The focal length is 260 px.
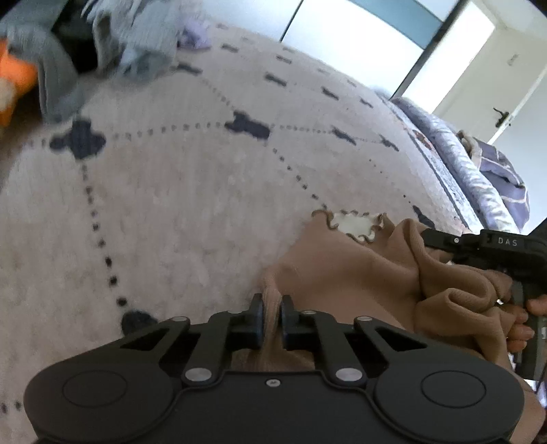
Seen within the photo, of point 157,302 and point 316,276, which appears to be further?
point 316,276

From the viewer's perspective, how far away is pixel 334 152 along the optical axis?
0.365m

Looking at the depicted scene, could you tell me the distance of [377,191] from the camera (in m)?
0.348

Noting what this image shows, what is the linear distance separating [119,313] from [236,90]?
1.254 feet

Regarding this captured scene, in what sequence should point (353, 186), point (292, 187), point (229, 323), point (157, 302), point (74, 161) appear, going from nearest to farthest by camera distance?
point (229, 323), point (157, 302), point (74, 161), point (292, 187), point (353, 186)

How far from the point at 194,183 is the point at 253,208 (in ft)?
0.182

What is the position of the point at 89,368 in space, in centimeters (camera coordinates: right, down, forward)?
(-5.2, 3.6, 5.1)

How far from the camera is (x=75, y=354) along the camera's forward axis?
0.316 feet

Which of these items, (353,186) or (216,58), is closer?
(353,186)

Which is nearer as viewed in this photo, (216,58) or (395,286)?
(395,286)

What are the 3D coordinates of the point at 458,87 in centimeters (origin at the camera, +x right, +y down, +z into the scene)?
(187.5, -156.4, 177.0)

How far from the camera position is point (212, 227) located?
19.0 centimetres

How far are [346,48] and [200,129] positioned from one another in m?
1.630

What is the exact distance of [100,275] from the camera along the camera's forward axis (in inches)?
5.13

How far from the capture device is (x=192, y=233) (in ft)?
0.588

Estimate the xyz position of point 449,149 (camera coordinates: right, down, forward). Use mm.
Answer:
(670, -350, 781)

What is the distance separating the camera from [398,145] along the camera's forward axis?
59.6 centimetres

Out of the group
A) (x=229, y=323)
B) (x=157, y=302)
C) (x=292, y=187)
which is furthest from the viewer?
(x=292, y=187)

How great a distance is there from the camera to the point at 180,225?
0.178m

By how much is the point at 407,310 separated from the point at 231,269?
154mm

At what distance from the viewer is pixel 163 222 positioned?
0.174m

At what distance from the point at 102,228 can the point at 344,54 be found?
1793 mm

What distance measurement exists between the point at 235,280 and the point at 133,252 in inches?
2.84
